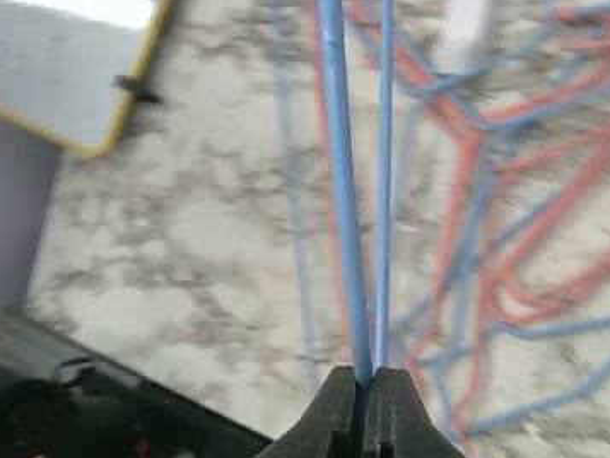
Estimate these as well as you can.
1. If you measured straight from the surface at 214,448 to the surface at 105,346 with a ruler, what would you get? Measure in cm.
18.8
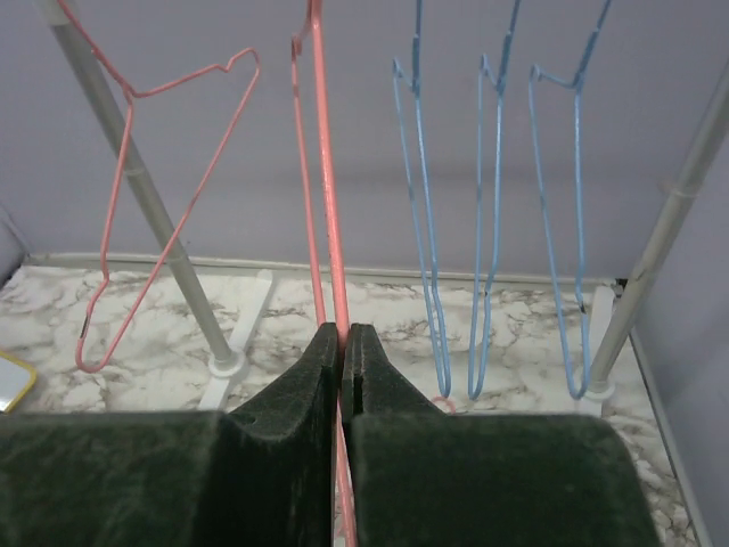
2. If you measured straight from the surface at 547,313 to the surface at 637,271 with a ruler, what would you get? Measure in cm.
29.9
